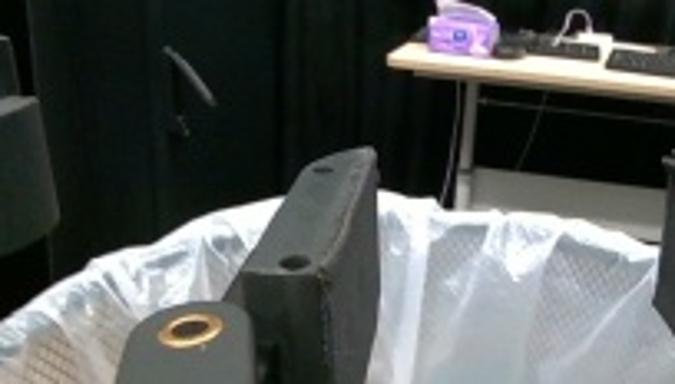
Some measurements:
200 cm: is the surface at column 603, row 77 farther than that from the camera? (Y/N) N.
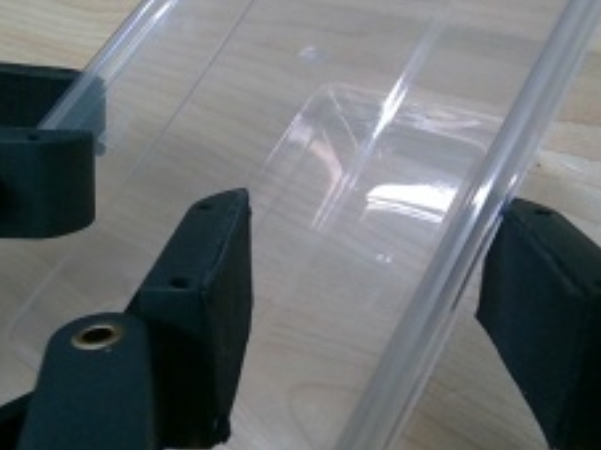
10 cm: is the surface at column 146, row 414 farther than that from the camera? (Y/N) N.
